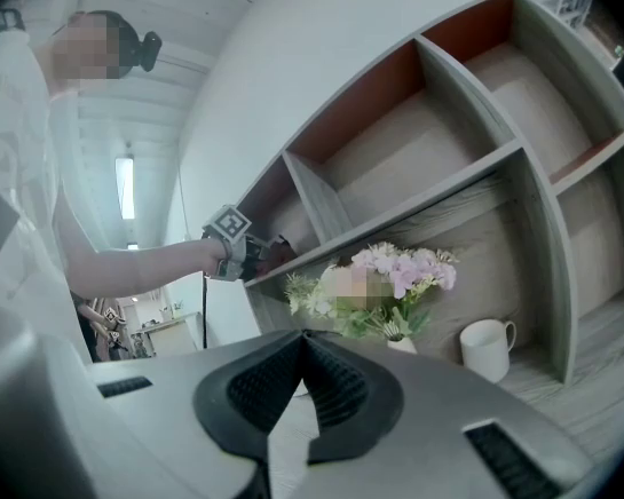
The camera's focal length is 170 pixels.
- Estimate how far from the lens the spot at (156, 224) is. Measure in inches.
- 96.2 in
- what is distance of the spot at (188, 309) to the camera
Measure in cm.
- 174.9 cm
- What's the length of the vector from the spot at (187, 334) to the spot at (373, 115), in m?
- 1.626 m
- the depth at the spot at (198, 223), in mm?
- 1085 mm
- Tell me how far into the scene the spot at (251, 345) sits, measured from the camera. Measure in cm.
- 8.4 cm
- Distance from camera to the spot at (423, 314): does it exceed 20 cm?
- yes
